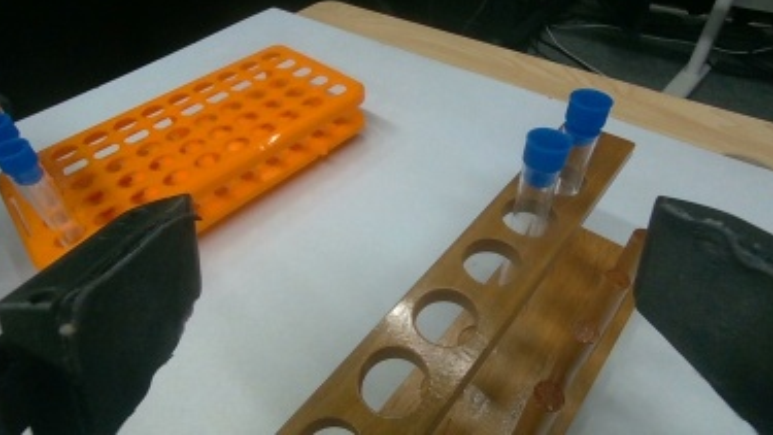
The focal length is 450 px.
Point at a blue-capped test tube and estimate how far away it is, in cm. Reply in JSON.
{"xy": [549, 141], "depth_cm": 16.8}
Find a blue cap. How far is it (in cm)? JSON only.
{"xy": [15, 155], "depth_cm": 21.0}
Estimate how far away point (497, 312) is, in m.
0.158
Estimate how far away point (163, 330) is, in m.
0.073
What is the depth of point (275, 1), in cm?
132.7
